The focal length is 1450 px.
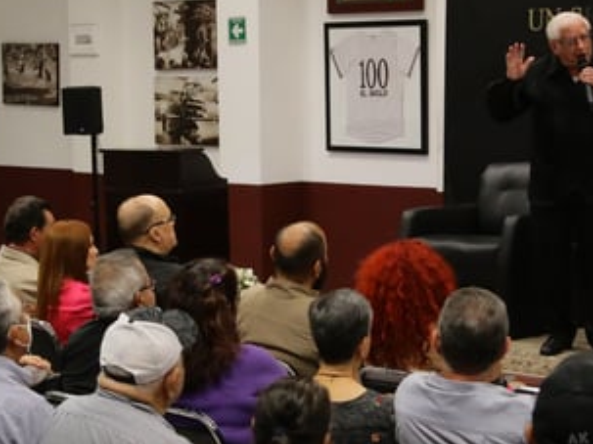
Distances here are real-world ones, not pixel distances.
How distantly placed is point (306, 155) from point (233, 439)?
7460 millimetres

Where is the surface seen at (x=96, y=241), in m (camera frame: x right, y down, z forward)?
(-1.56, 0.15, 11.28)

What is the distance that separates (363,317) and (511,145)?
5787 millimetres

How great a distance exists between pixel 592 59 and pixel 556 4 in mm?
1615

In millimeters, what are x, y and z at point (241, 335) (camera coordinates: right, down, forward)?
(-183, 380, 4815)

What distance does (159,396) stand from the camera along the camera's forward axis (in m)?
3.69

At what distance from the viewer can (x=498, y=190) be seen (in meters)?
9.13

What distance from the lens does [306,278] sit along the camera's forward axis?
5116mm

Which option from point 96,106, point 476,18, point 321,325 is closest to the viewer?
point 321,325

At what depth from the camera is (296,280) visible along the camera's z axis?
5.11 meters

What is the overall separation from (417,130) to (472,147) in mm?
1061

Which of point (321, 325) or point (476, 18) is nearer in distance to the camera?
point (321, 325)

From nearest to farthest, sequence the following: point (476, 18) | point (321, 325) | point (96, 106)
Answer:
point (321, 325) < point (476, 18) < point (96, 106)

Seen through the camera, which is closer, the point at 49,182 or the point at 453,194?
the point at 453,194

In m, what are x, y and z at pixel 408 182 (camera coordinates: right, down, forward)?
(0.83, -0.29, 10.88)

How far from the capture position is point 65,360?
480 cm

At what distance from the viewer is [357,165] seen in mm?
11205

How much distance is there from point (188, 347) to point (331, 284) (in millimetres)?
7014

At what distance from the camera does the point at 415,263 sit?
14.7 ft

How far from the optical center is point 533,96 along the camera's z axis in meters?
7.68

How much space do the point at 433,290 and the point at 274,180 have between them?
6871mm

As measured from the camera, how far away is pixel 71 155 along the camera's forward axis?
41.0 feet
